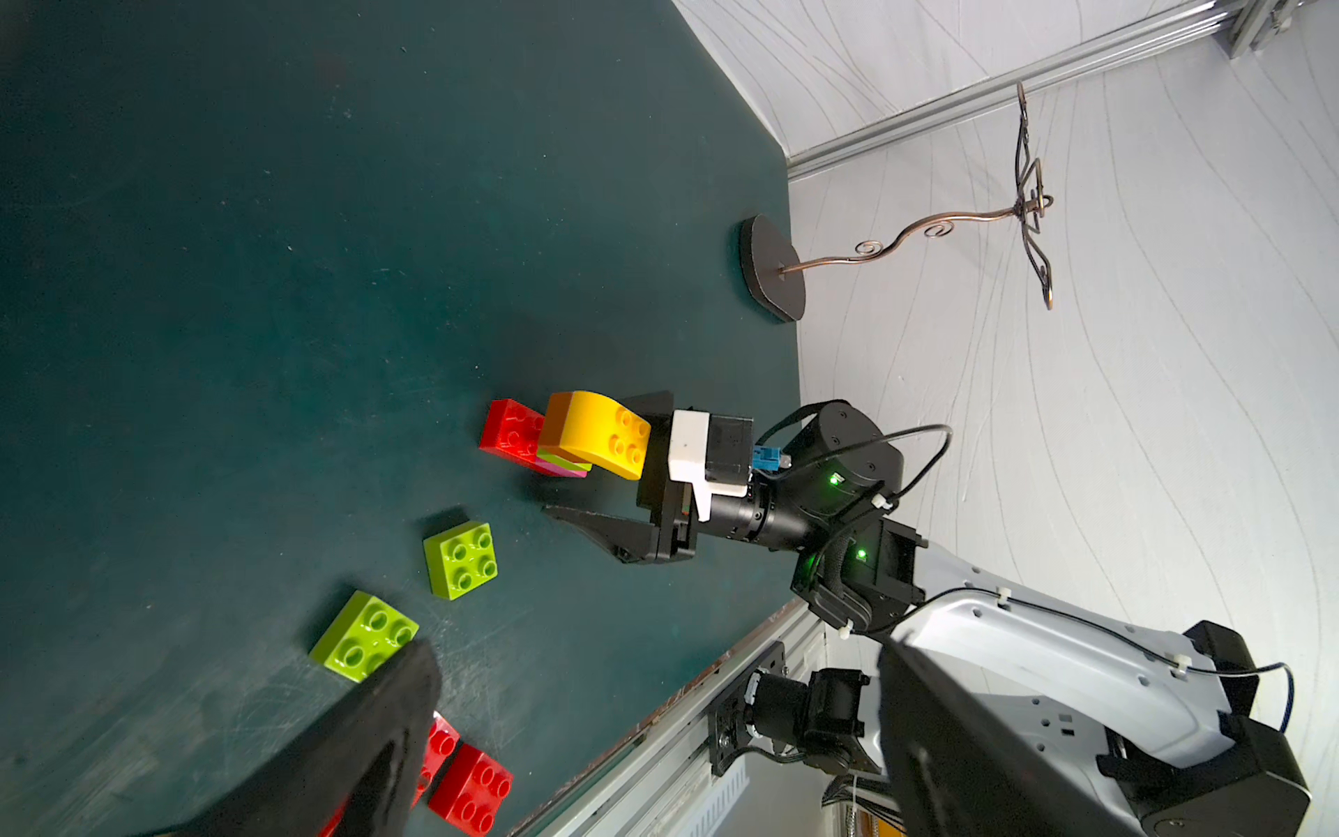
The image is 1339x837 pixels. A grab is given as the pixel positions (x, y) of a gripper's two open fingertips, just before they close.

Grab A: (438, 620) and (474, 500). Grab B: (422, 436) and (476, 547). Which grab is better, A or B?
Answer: A

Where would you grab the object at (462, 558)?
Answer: [[411, 580], [497, 538]]

